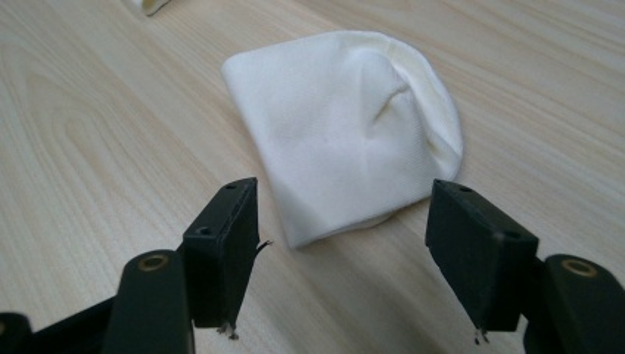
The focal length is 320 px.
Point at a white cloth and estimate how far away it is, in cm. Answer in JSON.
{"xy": [339, 93], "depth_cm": 12.9}
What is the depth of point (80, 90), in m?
0.179
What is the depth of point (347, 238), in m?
0.124
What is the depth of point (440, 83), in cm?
14.3
